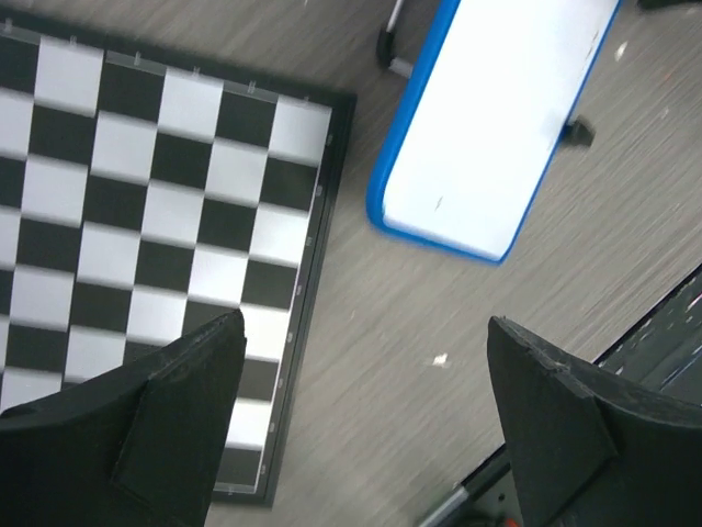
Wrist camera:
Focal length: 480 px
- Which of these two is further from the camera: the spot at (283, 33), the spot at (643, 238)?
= spot at (643, 238)
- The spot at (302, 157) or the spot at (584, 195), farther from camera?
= spot at (584, 195)
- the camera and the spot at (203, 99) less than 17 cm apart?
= no
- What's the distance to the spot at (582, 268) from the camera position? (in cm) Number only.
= 38.4
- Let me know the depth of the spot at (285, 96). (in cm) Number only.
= 31.6
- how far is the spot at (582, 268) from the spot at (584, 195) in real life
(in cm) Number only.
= 6.0
